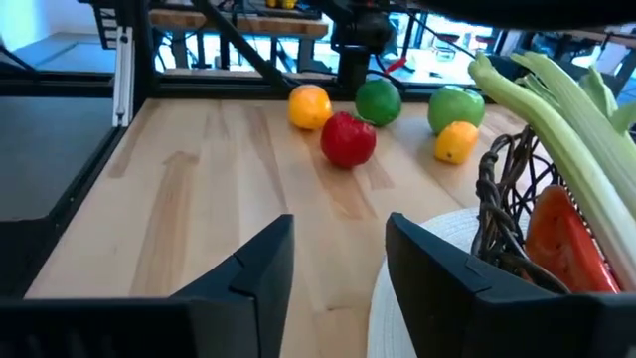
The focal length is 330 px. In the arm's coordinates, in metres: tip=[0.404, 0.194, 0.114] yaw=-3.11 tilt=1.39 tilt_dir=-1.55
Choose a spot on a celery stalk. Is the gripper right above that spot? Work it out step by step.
Celery stalk: at (608, 215)
Spot straight below the gripper: below the image
Error right in the image ≈ 0.165 m
Error up in the image ≈ 0.070 m
Image right, in the arm's axes = (cos(yaw), sin(yaw)) = (cos(-3.11), sin(-3.11)) = (-1.000, -0.032)
Image up, in the arm's axes = (-sin(yaw), cos(yaw)) = (0.032, -1.000)
Move = error right × image right + error up × image up = 0.165 × (-1.000, -0.032) + 0.070 × (0.032, -1.000) = (-0.163, -0.075) m
Target = tip + move = (0.404, 0.194) + (-0.163, -0.075) = (0.241, 0.119) m
Length of the move = √((-0.163)² + (-0.075)²) = 0.179 m
Lined up (within 0.02 m)? 0.179 ≥ 0.02, so no
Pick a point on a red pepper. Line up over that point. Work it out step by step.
Red pepper: at (561, 250)
Spot straight below the gripper: below the image
Error right in the image ≈ 0.156 m
Error up in the image ≈ 0.075 m
Image right, in the arm's axes = (cos(yaw), sin(yaw)) = (cos(-3.11), sin(-3.11)) = (-1.000, -0.032)
Image up, in the arm's axes = (-sin(yaw), cos(yaw)) = (0.032, -1.000)
Move = error right × image right + error up × image up = 0.156 × (-1.000, -0.032) + 0.075 × (0.032, -1.000) = (-0.154, -0.080) m
Target = tip + move = (0.404, 0.194) + (-0.154, -0.080) = (0.250, 0.114) m
Length of the move = √((-0.154)² + (-0.080)²) = 0.174 m
Lined up before the move (within 0.02 m)? 0.174 ≥ 0.02, so no
